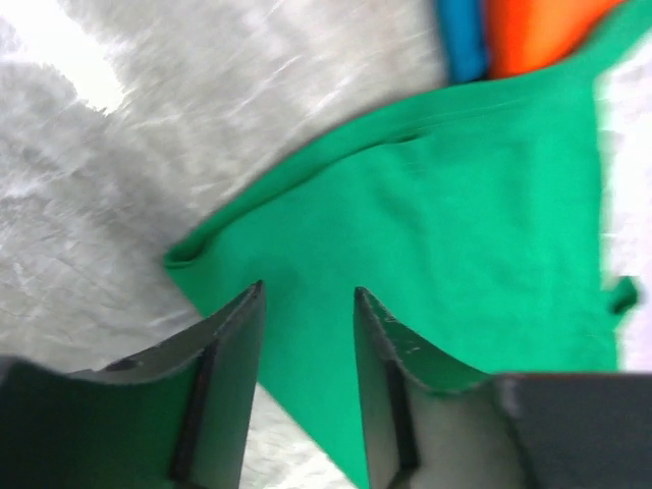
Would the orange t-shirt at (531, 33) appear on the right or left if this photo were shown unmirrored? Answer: right
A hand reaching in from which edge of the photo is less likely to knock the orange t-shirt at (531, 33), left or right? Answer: left
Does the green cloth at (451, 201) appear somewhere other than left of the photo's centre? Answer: yes
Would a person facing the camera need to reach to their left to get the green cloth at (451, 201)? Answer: yes
